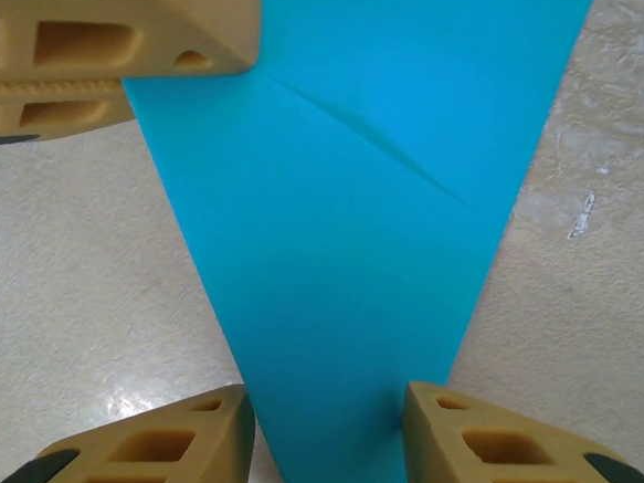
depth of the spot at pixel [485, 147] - 0.102m
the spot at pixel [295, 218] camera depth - 0.088m
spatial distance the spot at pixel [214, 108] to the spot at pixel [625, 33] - 0.102m
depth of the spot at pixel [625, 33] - 0.106m
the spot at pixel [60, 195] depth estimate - 0.125m
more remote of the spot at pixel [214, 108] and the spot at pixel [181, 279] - the spot at pixel [181, 279]
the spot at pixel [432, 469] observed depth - 0.071m
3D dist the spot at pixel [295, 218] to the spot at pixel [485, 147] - 0.049m
